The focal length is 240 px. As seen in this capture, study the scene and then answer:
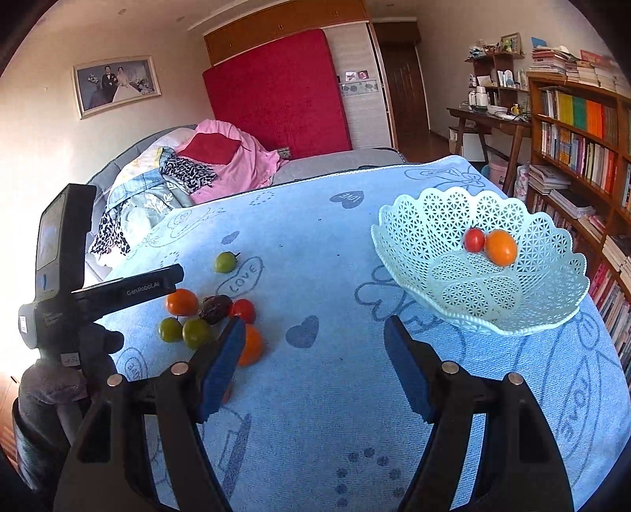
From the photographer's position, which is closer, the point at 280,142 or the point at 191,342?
the point at 191,342

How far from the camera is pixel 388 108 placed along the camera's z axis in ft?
8.912

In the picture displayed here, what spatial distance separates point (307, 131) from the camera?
2738mm

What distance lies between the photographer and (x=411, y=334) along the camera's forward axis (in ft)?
0.605

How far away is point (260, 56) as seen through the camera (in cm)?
225.8

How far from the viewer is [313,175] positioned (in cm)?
168.1

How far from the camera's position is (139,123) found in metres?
1.643

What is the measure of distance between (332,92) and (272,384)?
308.0cm

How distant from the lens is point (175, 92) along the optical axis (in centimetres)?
204.4

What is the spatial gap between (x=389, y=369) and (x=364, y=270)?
12.1cm

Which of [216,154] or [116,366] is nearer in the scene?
[116,366]

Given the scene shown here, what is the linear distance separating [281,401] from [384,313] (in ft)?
0.384

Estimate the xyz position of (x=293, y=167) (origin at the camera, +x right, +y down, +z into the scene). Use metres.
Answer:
(-0.168, -0.811, 2.045)

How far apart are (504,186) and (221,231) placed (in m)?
1.736

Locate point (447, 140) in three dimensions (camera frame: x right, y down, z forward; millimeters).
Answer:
(2370, -2072, 3405)

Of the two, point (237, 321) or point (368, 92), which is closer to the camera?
point (237, 321)

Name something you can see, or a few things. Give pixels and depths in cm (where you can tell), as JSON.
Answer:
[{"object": "bookshelf", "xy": [583, 137]}, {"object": "orange fruit", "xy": [500, 247], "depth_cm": 19.2}, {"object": "red fruit", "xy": [473, 240], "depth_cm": 22.1}, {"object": "pale lattice basket", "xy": [513, 315], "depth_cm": 15.2}]

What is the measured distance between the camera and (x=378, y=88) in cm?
257.5
